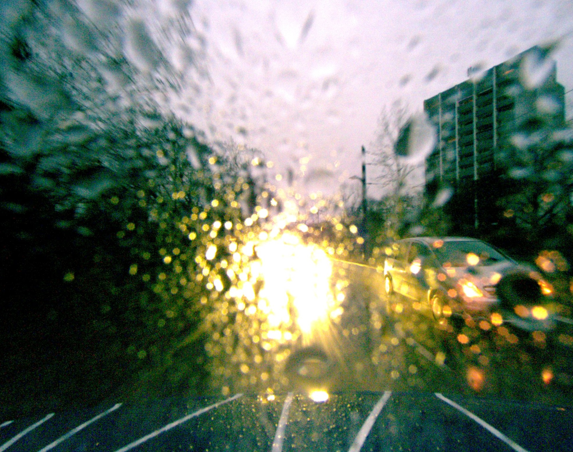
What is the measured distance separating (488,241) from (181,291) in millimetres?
39953

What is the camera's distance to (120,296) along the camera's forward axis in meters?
7.11

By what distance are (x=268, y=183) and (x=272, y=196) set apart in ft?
7.61

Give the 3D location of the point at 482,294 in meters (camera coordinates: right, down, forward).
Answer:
(3.53, 1.23, 5.05)

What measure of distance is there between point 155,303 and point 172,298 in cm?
77

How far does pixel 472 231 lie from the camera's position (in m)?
43.3

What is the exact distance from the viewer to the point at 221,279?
12.5 m

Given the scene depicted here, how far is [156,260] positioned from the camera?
480 inches

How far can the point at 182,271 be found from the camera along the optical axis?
486 inches

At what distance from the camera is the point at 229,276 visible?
13205mm

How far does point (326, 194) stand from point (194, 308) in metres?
29.4

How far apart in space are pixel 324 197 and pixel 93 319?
31.7m

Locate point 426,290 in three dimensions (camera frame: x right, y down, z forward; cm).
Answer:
(275, 127, 551)

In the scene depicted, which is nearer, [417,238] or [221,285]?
[221,285]

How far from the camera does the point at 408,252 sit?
6.55 metres

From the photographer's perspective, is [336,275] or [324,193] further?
[324,193]

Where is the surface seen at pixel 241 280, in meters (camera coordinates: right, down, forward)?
(-1.95, 2.36, 12.40)

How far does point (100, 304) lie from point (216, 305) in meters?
2.60

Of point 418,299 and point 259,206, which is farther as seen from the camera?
point 259,206

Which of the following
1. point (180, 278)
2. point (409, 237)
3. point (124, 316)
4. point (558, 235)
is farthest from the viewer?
point (409, 237)

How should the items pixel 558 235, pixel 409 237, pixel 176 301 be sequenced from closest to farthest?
pixel 176 301, pixel 558 235, pixel 409 237

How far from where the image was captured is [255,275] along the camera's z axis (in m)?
14.6

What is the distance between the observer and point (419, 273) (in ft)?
19.3
